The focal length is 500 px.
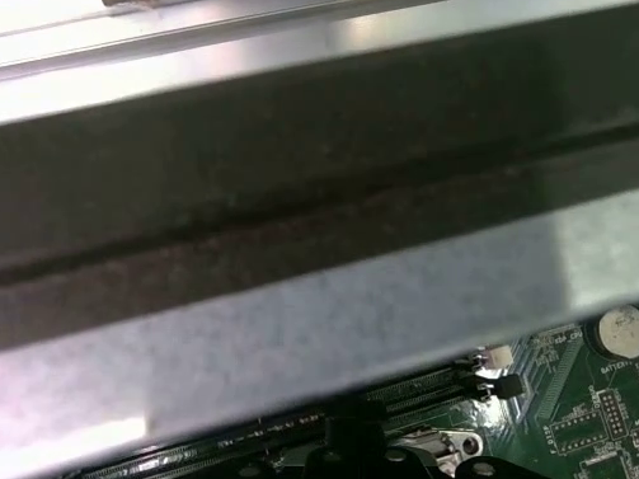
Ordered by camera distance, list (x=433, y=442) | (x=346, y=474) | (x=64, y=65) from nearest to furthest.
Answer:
(x=346, y=474)
(x=433, y=442)
(x=64, y=65)

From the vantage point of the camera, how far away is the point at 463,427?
177 mm

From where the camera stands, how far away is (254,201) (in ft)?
0.091

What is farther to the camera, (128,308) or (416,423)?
(416,423)

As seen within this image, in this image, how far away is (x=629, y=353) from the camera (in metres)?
0.180

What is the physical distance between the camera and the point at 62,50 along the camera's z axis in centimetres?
21.0

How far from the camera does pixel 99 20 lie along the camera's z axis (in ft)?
0.699

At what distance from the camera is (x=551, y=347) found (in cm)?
18.4

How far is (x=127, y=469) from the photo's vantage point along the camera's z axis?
0.537 ft

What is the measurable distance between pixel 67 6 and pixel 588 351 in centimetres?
25.3

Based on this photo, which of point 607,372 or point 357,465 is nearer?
point 357,465

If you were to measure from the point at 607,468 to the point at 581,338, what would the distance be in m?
0.046

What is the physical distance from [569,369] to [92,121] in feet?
0.642

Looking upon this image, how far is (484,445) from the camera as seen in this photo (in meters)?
0.177

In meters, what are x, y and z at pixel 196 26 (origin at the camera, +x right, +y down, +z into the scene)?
(-0.054, -0.093, 0.217)

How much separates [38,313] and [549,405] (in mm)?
191

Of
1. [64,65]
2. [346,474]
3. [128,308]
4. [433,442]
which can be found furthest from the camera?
[64,65]

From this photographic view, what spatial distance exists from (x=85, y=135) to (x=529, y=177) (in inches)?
1.02

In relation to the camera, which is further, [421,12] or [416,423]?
[421,12]

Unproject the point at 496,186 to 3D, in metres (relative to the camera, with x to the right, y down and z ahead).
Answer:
(0.011, -0.003, 0.030)

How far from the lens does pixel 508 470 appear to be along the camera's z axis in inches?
3.60

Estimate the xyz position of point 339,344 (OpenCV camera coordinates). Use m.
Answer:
(0.001, 0.006, 0.028)
